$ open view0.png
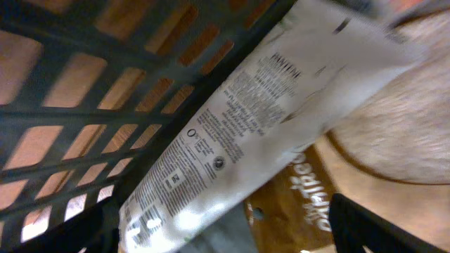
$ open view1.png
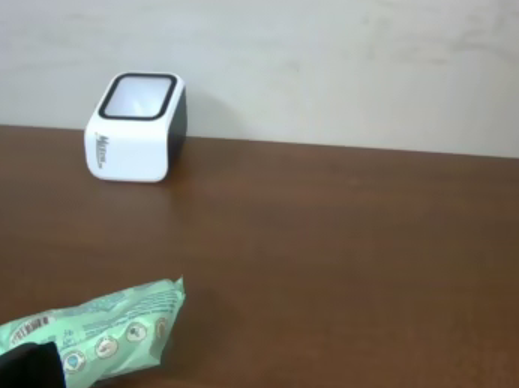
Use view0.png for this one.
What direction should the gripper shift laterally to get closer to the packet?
right
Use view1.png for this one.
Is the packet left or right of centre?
left
